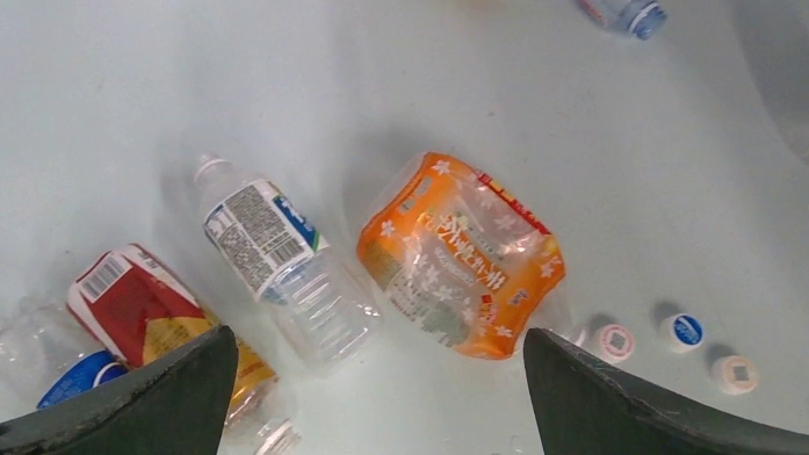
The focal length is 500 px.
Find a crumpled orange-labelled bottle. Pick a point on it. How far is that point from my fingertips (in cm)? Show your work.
Where the fingertips would meet: at (375, 339), depth ≈ 14.9 cm
Crumpled orange-labelled bottle: at (462, 255), depth ≈ 37.4 cm
Ahead = object depth − fingertip depth = 37.4 − 14.9 = 22.5 cm
Right of the fingertips ≈ 6.1 cm
Down from the fingertips ≈ -3.6 cm
Distance = √(ahead² + right² + down²) = √(22.5² + 6.1² + (-3.6)²) = 23.6 cm
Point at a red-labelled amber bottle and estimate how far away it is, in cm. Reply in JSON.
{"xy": [157, 319], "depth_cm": 32.3}
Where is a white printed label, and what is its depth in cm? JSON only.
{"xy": [277, 261], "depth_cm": 34.1}
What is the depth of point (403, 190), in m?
0.35
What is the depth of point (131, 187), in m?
0.42
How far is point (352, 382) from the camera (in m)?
0.38
